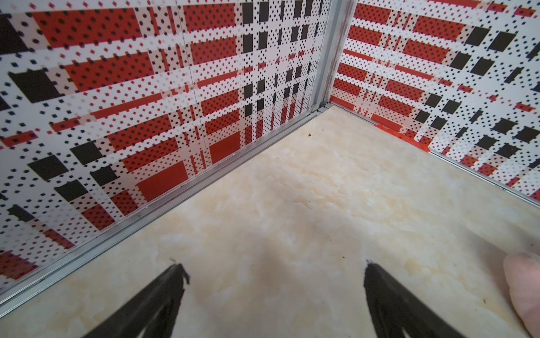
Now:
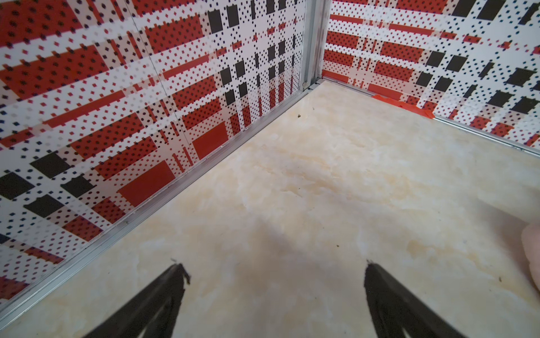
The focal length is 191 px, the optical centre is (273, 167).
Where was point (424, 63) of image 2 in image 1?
[423, 103]
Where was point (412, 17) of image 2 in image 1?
[416, 62]
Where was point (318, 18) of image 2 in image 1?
[333, 51]
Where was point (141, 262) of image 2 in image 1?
[160, 254]
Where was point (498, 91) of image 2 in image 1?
[485, 135]
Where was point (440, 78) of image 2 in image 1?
[437, 117]
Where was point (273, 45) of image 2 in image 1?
[292, 68]
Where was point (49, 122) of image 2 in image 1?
[95, 113]
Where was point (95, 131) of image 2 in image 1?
[131, 126]
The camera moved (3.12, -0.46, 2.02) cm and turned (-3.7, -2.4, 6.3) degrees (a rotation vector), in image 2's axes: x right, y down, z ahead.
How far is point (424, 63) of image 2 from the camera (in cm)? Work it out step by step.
In image 1: (423, 103)
Lens distortion: small, but non-square pixels can throw off triangulation
Depth ≈ 34.0 cm
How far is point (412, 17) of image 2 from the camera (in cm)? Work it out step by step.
In image 1: (416, 62)
Lens distortion: small, but non-square pixels can throw off triangulation
Depth ≈ 31.4 cm
